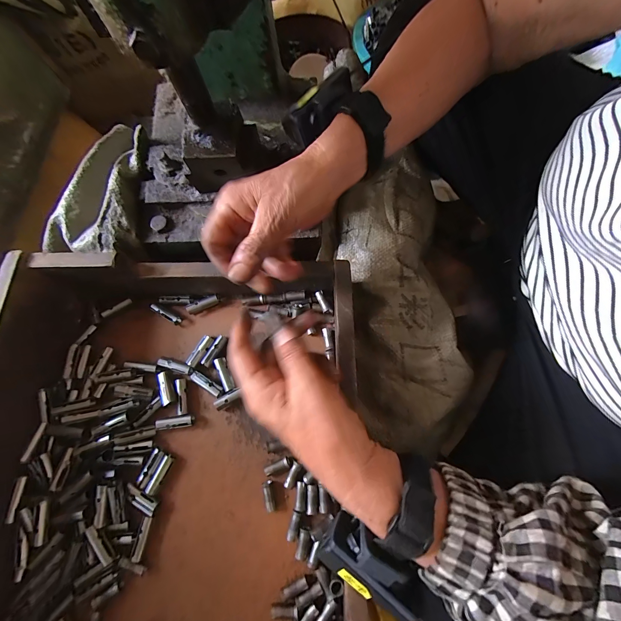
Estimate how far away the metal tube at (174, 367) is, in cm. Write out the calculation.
Endpoints: (157, 360), (191, 371)
Real span ~ 4.0 cm
Span in pixels = sqrt((191 - 157)**2 + (371 - 360)**2) = 36 px
Focal length ~ 310 px
Distance from the camera = focal length * real span / span in pixels = 310 * 4.0 / 36 = 34.4 cm
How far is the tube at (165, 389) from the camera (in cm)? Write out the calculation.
Endpoints: (161, 371), (169, 405)
Real span ~ 3.6 cm
Span in pixels = sqrt((169 - 161)**2 + (405 - 371)**2) = 35 px
Distance from the camera = focal length * real span / span in pixels = 310 * 3.6 / 35 = 31.9 cm
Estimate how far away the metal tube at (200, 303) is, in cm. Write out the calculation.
Endpoints: (187, 312), (219, 297)
Real span ~ 4.2 cm
Span in pixels = sqrt((219 - 187)**2 + (312 - 297)**2) = 35 px
Distance from the camera = focal length * real span / span in pixels = 310 * 4.2 / 35 = 37.2 cm
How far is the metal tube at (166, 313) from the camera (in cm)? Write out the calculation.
Endpoints: (150, 304), (181, 323)
Real span ~ 4.2 cm
Span in pixels = sqrt((181 - 150)**2 + (323 - 304)**2) = 36 px
Distance from the camera = focal length * real span / span in pixels = 310 * 4.2 / 36 = 36.2 cm
